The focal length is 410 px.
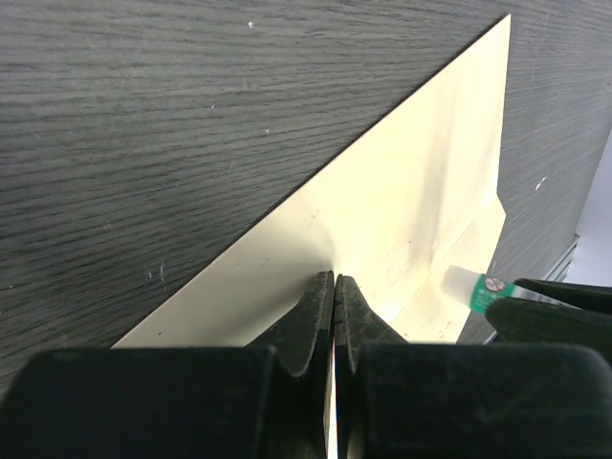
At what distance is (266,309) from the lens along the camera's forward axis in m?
0.134

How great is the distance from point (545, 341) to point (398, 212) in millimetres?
83

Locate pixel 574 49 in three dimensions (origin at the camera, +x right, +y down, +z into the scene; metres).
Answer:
(0.194, -0.130, 0.282)

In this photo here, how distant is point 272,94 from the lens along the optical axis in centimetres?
10.8

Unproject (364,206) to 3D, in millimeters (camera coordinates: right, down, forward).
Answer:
(22, -9, 155)

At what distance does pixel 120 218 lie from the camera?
0.299ft

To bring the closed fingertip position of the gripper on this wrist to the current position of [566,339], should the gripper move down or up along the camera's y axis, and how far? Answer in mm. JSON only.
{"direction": "down", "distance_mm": 26}

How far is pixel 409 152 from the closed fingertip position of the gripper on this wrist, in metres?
0.062

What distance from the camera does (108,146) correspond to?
0.277 ft

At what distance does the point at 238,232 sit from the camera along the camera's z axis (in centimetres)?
11.6

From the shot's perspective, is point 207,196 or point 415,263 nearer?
point 207,196

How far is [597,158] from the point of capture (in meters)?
0.503

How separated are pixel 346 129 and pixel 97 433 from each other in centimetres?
11.6

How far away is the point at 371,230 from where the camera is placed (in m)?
0.164

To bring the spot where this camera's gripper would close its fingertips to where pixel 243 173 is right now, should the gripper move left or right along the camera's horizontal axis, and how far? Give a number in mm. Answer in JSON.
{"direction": "left", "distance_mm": 26}

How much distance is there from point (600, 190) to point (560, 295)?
503 millimetres

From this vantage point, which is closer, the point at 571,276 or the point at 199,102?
the point at 199,102

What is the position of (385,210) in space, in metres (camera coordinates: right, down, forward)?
(0.033, -0.008, 0.167)

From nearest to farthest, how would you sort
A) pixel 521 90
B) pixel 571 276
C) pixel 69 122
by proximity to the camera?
pixel 69 122 → pixel 521 90 → pixel 571 276

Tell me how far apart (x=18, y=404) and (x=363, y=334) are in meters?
0.065

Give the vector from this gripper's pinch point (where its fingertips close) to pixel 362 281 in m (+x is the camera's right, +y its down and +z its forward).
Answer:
(0.015, 0.003, 0.023)

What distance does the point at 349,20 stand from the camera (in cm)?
11.9

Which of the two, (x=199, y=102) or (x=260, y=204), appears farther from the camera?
(x=260, y=204)

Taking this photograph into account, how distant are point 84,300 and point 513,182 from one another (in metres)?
0.275

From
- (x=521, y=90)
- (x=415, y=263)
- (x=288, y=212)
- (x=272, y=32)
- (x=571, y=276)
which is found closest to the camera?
(x=272, y=32)

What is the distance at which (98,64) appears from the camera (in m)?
0.078

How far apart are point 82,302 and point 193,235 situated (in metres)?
0.028
